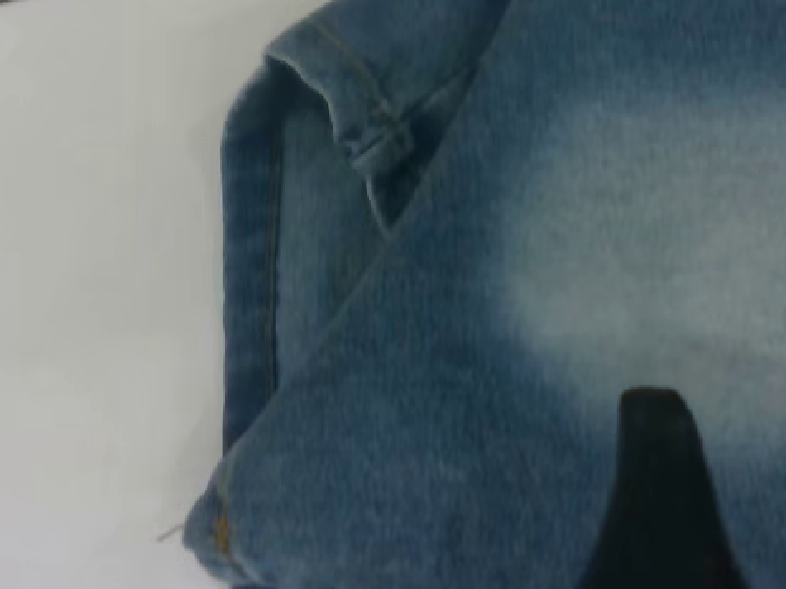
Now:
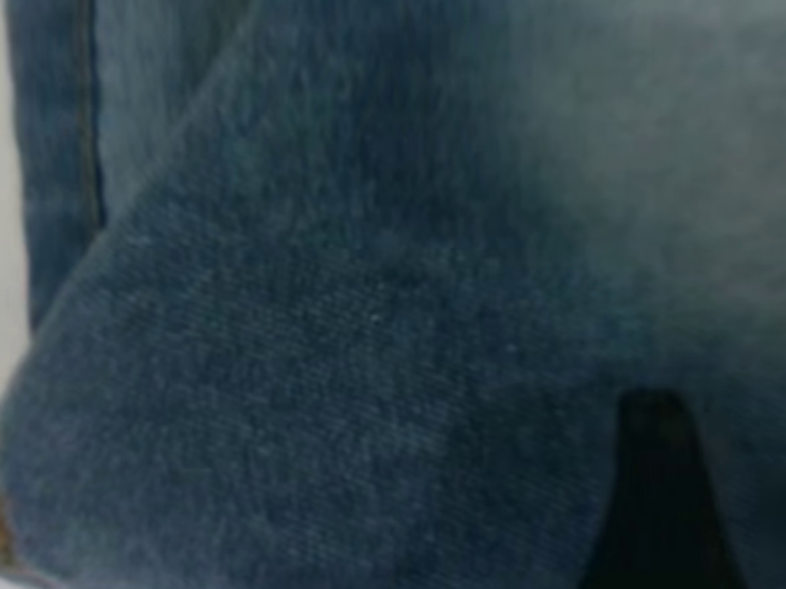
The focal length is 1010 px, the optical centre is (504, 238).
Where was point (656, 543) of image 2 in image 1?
on the gripper
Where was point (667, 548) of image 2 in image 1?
on the gripper
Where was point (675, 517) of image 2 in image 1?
on the gripper
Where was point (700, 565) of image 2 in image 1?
on the gripper
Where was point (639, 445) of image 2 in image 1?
on the gripper
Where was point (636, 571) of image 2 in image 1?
on the gripper
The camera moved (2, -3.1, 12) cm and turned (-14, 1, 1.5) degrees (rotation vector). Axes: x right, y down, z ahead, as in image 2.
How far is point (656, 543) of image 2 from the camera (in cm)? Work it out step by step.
In image 1: it moves with the camera, so can't triangulate
Depth ≈ 9.1 cm
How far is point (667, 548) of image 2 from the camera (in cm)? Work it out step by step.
In image 1: it moves with the camera, so can't triangulate
Depth ≈ 9.0 cm
